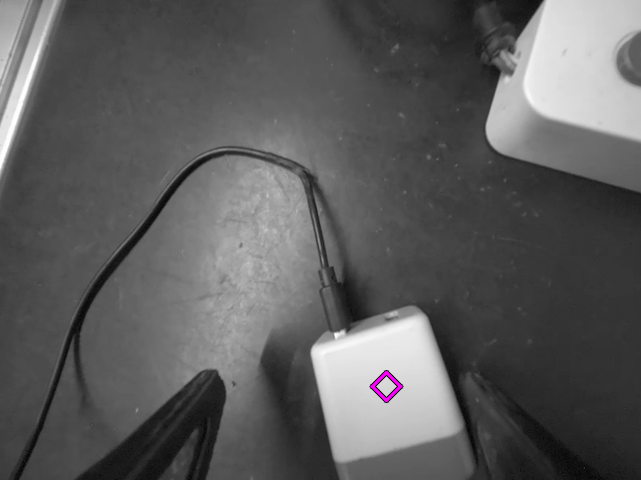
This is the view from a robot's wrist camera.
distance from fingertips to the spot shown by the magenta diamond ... 0.02 meters
